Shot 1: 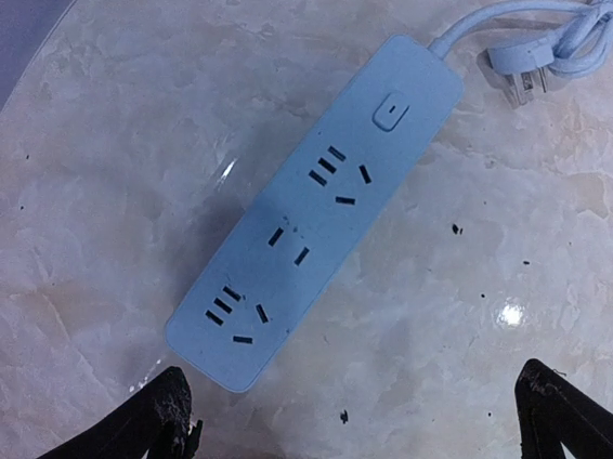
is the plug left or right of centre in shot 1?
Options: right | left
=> right
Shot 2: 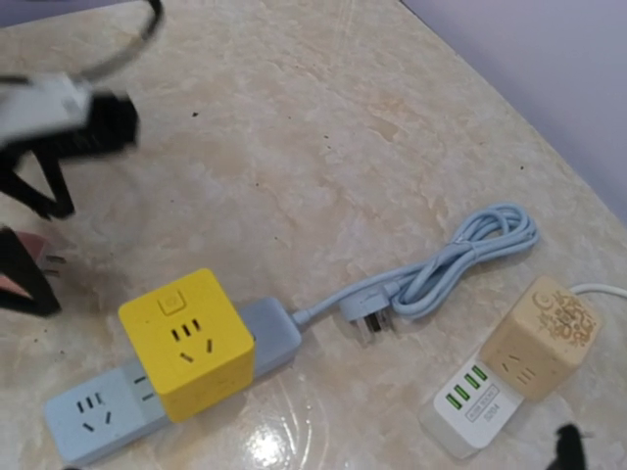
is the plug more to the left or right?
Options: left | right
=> right
